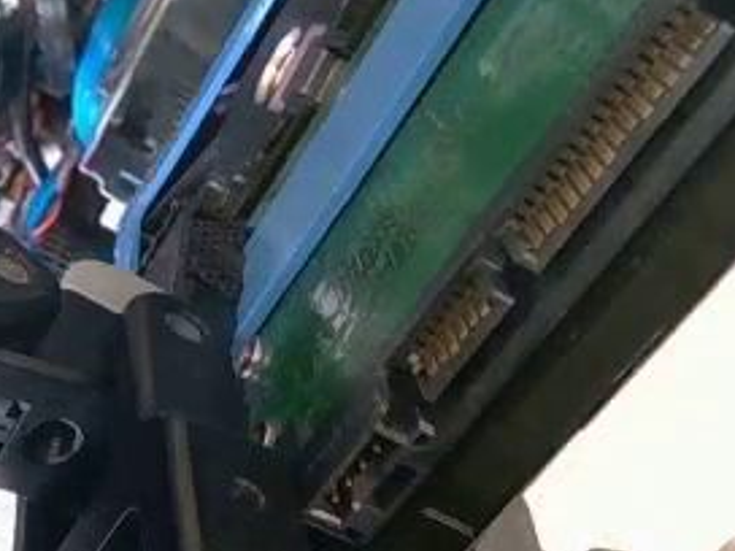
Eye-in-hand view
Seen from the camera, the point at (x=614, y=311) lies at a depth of 98mm.
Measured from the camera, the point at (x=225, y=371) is 109mm away.
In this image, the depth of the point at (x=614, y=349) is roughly 100mm.
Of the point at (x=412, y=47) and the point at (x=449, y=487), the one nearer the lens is the point at (x=449, y=487).
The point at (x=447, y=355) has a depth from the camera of 107mm.
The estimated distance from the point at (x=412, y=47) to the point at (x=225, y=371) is 46mm.
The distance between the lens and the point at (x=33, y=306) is 101mm.
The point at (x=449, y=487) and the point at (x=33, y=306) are 45mm apart.
